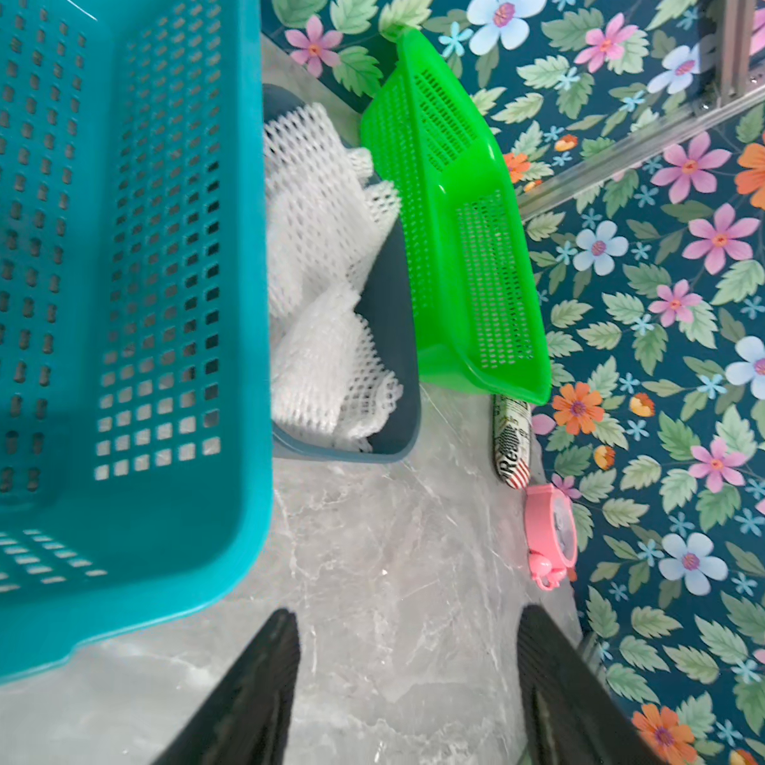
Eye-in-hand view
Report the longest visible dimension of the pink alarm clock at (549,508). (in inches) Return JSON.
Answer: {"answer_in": 6}
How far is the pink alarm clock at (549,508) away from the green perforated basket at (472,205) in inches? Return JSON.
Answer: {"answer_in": 17}
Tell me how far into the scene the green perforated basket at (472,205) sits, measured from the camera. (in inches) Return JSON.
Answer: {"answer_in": 25}
